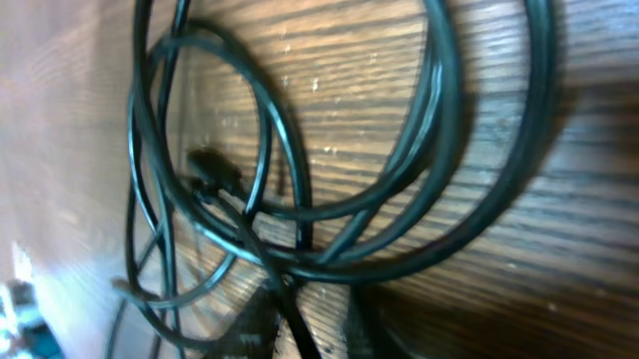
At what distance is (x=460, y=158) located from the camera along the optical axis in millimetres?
75

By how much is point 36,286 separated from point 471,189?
802mm

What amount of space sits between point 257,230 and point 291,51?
68 mm

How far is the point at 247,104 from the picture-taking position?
0.122 m

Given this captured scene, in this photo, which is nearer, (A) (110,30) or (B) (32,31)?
(A) (110,30)

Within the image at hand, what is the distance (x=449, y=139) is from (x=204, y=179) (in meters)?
0.096

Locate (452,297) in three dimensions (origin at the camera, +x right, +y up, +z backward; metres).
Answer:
(0.034, -0.030, -0.081)

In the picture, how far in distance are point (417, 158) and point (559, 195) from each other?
29mm

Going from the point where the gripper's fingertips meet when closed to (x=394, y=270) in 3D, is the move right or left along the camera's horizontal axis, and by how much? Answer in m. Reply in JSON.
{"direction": "right", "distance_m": 0.021}

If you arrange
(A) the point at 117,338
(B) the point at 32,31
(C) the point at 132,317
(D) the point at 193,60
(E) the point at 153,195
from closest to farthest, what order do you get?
(D) the point at 193,60, (E) the point at 153,195, (C) the point at 132,317, (A) the point at 117,338, (B) the point at 32,31

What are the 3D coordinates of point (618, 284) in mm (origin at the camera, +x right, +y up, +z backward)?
(56, -20, -60)

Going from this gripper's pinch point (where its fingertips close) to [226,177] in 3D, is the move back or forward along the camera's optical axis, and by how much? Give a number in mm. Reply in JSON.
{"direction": "forward", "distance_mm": 32}

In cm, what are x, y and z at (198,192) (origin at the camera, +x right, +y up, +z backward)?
(-4.7, -0.6, -12.9)

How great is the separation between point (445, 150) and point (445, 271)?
0.101 feet

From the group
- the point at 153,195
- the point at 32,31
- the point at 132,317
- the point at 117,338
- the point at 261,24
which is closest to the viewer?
the point at 261,24

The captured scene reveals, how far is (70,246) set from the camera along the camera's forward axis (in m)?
0.362

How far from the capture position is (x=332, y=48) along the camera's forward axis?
0.305ft

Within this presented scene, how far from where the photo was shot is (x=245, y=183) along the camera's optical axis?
12.8 cm

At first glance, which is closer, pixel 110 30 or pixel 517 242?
pixel 517 242

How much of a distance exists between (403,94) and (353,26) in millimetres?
24

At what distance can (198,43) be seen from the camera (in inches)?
5.03

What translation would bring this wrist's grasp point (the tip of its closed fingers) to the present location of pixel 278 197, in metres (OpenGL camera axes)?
(-0.014, 0.028, -0.023)

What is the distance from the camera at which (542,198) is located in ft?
0.215

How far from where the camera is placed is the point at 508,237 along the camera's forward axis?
0.071 metres

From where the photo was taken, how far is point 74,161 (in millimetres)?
297

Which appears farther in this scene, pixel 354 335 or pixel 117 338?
pixel 117 338

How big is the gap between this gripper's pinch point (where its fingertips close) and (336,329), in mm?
22
